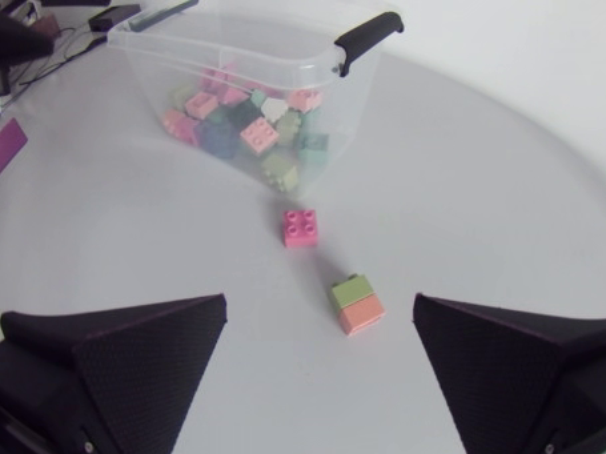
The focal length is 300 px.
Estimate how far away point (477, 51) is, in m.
0.434
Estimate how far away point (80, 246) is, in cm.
27.9
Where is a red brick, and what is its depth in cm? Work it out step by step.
Location: (300, 228)
Edge pixels: (300, 209), (300, 246)
Span in the image = 246 - 209 = 37 px
Physical span ≈ 3.6 cm
Depth = focal length × physical span / span in the image = 300 × 3.6 / 37 = 29.2 cm
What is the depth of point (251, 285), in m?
0.274
